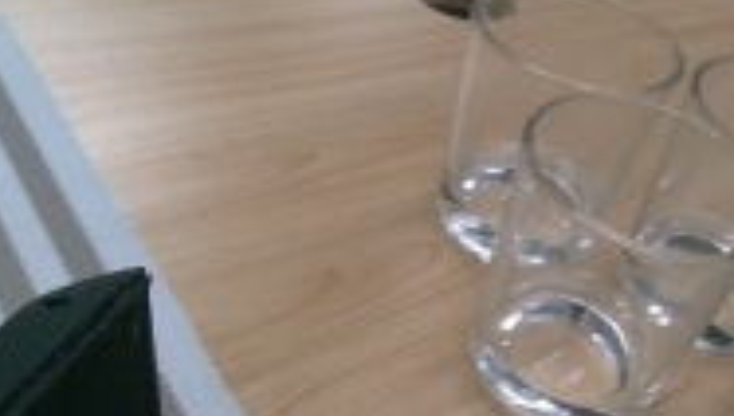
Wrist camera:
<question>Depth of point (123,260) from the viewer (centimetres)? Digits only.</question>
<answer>28.9</answer>
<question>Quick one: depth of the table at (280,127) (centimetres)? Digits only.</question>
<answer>36.2</answer>
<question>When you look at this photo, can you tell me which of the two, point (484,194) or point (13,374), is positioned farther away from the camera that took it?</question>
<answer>point (484,194)</answer>
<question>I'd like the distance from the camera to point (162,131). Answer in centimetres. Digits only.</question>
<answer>34.6</answer>
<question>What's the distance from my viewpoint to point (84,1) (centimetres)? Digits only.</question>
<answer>41.2</answer>
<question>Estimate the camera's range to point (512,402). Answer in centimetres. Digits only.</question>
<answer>26.0</answer>
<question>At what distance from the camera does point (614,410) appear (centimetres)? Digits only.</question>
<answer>25.2</answer>
